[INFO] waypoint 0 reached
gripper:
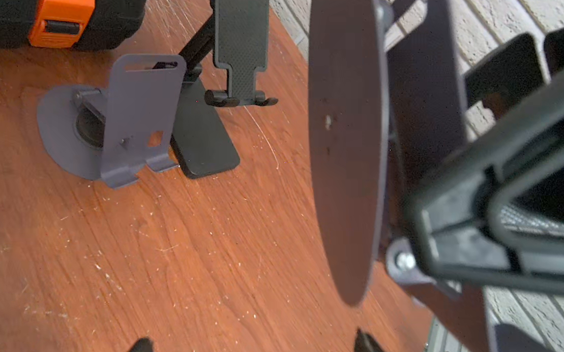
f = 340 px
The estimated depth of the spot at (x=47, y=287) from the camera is 8in.
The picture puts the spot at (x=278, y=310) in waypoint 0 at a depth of 12in.
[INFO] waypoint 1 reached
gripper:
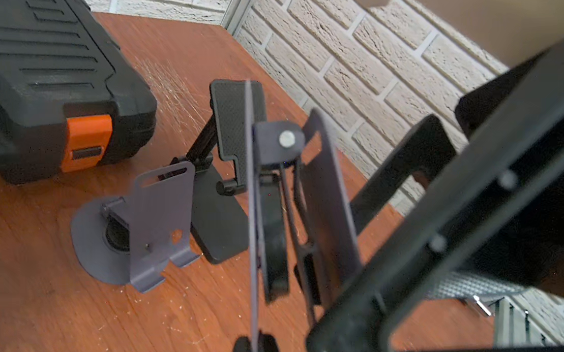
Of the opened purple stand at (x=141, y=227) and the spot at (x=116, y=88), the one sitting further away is the spot at (x=116, y=88).
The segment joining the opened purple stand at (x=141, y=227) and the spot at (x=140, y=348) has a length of 3in.
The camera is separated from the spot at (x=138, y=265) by 10in.
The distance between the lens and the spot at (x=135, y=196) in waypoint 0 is 10in.
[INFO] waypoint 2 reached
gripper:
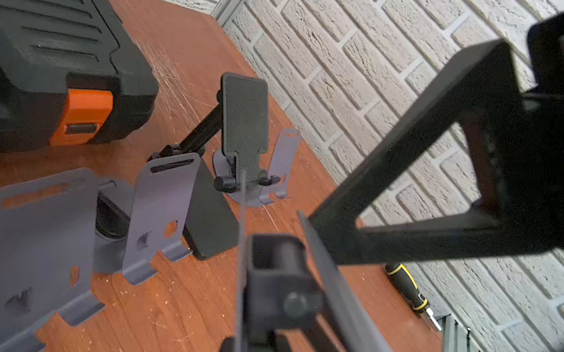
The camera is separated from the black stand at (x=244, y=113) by 12in.
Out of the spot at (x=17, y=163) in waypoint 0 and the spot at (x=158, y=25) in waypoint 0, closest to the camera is the spot at (x=17, y=163) in waypoint 0.
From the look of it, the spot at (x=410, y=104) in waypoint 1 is 24in from the camera.
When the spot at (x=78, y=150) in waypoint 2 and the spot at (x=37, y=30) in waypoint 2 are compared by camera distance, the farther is the spot at (x=78, y=150) in waypoint 2.
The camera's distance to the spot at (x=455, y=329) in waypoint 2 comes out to 25in.
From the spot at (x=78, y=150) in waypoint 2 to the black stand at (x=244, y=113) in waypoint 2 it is 6in.
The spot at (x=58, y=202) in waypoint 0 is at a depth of 9in.
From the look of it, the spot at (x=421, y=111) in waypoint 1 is 23in from the camera.
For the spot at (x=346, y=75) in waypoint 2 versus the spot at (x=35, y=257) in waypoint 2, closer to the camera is the spot at (x=35, y=257) in waypoint 2.
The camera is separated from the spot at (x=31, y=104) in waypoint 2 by 8in.
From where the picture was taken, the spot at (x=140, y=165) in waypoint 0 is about 10in away.
